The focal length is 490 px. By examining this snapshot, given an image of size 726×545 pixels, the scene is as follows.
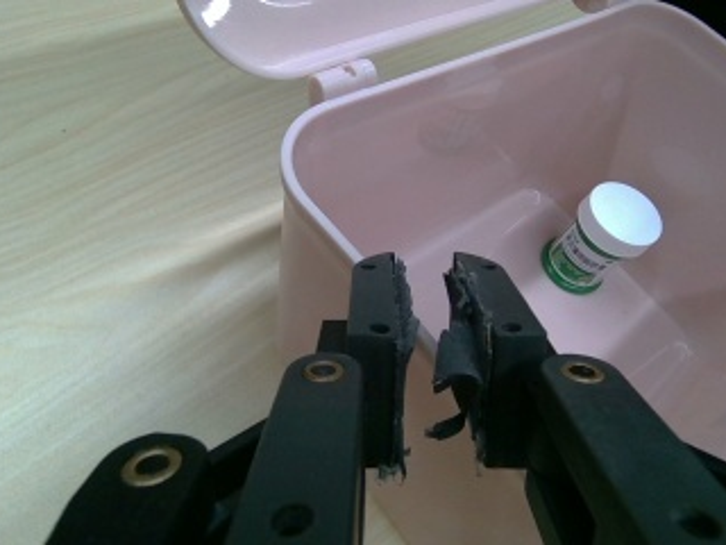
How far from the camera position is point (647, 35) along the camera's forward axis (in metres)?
0.226

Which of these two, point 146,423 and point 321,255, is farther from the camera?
point 146,423

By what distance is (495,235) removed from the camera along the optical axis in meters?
0.293

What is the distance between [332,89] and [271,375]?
0.444 feet

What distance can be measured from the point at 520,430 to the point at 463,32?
401 millimetres

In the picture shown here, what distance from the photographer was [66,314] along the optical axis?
0.222 m

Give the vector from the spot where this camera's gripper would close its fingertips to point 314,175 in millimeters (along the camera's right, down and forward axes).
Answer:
(-29, -36, 34)

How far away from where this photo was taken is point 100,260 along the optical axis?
0.783ft

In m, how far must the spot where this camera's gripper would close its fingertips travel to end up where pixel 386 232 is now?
0.122

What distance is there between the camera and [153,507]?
0.053 m

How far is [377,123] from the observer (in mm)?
155

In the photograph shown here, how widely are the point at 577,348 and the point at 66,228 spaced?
269mm

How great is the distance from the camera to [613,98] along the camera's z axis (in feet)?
0.830

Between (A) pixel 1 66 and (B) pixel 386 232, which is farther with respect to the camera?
(A) pixel 1 66

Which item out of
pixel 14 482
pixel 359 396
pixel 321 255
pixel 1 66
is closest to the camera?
pixel 359 396

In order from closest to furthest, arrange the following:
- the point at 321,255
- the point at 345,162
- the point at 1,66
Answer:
the point at 321,255 → the point at 345,162 → the point at 1,66

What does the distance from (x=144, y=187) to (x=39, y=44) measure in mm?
128

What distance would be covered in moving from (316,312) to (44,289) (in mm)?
149

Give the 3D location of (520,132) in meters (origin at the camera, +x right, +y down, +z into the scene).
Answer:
(0.078, -0.069, 0.240)

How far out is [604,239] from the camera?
0.239 metres

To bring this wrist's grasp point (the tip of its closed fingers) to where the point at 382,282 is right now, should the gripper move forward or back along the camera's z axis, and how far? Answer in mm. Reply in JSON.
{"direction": "back", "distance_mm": 21}

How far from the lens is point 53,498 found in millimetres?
186

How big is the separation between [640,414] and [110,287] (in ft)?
0.753

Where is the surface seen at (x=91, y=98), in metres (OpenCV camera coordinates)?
(-0.156, -0.100, 0.289)

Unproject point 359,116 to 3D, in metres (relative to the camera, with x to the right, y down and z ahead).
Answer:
(-0.001, -0.045, 0.142)

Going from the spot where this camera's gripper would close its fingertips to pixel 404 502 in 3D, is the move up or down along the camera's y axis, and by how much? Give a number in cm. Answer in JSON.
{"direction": "down", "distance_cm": 7.6}

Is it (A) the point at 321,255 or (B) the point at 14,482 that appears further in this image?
(B) the point at 14,482
